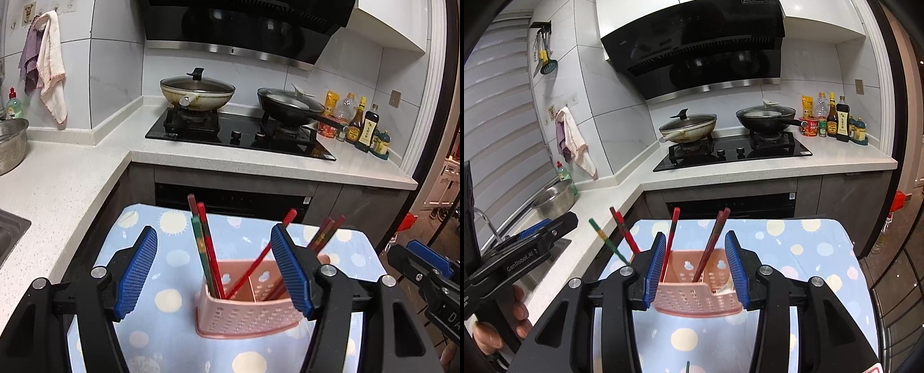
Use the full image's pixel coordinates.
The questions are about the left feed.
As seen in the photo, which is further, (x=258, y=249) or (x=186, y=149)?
(x=186, y=149)

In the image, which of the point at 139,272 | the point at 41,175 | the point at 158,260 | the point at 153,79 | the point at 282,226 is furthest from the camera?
the point at 153,79

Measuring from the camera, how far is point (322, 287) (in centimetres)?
7.5

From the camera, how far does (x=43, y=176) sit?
43.2 centimetres

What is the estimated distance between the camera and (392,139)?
1013mm

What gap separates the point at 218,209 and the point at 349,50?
1.186 meters

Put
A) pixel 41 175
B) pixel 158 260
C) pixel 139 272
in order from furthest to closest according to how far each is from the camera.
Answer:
pixel 41 175
pixel 158 260
pixel 139 272

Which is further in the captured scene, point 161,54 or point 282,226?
point 161,54

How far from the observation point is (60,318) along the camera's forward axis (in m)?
0.057

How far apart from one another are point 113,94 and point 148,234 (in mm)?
821

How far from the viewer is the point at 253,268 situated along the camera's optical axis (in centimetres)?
27.3

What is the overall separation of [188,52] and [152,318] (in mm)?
1142

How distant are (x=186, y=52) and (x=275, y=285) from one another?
111.3cm

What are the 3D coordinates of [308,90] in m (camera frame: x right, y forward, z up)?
(0.462, 1.129, 0.543)

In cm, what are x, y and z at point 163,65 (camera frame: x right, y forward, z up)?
(-34.1, 100.4, 63.7)

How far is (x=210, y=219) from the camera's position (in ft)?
1.637

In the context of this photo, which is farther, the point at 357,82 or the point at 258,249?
the point at 357,82

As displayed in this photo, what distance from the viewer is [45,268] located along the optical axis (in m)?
0.250

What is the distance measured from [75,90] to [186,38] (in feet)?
2.020

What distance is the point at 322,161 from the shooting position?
81.3cm

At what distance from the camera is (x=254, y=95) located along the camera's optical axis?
113.4cm

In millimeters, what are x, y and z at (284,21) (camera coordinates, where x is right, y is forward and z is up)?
(263, 772, 736)

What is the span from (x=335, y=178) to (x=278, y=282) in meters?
0.582
